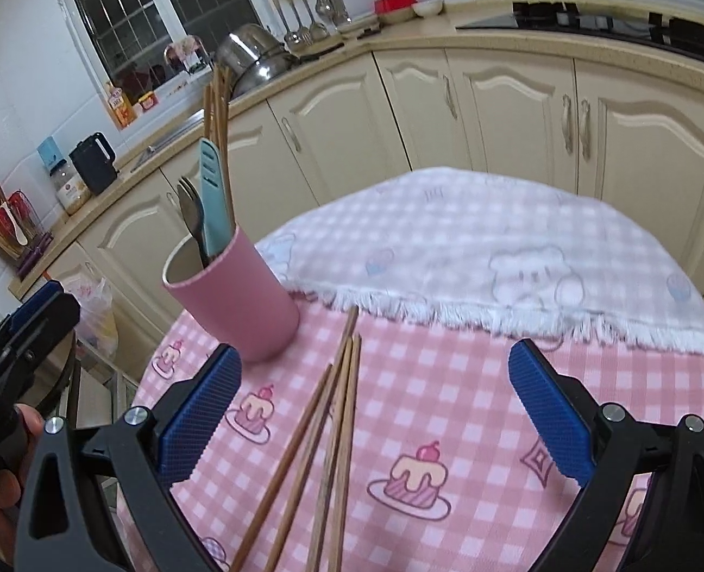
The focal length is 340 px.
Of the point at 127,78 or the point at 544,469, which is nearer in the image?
the point at 544,469

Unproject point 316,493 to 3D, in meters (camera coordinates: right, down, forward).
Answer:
(-0.026, 0.142, 0.196)

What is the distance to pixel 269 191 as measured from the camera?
3.753ft

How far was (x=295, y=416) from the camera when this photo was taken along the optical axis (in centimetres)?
24.4

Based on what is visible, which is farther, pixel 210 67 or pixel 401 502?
pixel 210 67

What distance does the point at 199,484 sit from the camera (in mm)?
225

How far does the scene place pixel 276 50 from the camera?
1.044 m

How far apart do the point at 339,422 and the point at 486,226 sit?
214mm

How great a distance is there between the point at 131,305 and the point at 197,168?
0.604 metres

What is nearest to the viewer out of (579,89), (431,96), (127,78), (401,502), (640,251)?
(401,502)

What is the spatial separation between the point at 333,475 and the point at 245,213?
108.8cm

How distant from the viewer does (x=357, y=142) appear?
1.187 meters

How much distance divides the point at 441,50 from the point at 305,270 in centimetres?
77.2

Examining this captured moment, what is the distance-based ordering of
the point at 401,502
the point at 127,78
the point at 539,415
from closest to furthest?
the point at 539,415 → the point at 401,502 → the point at 127,78

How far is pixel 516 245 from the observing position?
263 millimetres

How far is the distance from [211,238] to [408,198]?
0.718 feet

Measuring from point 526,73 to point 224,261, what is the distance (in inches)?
28.06

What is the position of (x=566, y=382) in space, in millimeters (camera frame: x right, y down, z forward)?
(61, 30, 80)

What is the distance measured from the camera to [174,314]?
4.034 feet

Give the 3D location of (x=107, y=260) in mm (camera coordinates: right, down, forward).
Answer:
(-890, -63, 981)

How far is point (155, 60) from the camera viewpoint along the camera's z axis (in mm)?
1136

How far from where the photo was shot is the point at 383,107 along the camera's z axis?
1.147 meters

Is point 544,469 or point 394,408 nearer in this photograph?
point 544,469
